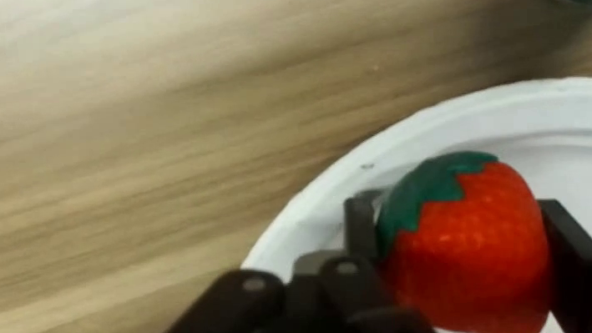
> Tell me the distance from the viewpoint to the surface at <220, 322>. (in mm) Return JSON.
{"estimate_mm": 108}
> How far does the surface at <542, 103> lie from the point of view of this shot (mm)? Return JSON.
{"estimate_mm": 169}
> Q: distance between the surface at <93, 320> and the surface at <542, 103> (mm)? Return JSON.
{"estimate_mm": 161}
